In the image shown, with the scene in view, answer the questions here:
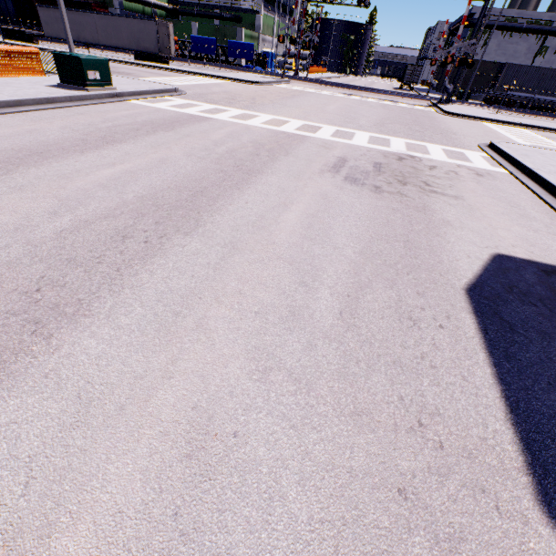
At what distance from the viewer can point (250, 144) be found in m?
8.58

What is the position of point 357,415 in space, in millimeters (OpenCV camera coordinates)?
(623, 1071, 2307)

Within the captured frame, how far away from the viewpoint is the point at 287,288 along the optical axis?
3.44m

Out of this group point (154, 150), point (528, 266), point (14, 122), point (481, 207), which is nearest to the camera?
point (528, 266)

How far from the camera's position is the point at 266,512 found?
5.77 ft

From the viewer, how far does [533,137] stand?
58.0 feet

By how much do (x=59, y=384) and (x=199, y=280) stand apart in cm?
158

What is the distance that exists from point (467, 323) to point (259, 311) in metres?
2.36

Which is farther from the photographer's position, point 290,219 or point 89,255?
point 290,219

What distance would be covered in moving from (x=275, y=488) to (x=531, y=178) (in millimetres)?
11240

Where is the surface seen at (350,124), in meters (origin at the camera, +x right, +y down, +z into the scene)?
(3.43, -7.28, 13.70)

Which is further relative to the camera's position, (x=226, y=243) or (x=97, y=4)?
(x=97, y=4)

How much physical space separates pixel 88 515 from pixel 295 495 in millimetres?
1186

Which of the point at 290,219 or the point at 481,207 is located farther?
the point at 481,207

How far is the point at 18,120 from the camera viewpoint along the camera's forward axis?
7.80 meters

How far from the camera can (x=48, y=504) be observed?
167cm

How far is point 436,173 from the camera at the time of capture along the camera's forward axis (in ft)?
27.4

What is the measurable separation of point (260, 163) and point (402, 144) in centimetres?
701

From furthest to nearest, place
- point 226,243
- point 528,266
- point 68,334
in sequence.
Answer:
point 528,266, point 226,243, point 68,334

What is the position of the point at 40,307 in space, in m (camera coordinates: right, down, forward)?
(-2.27, 0.28, 2.78)

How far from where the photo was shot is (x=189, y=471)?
1875 millimetres

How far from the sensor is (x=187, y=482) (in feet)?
6.00

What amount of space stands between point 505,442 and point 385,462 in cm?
102
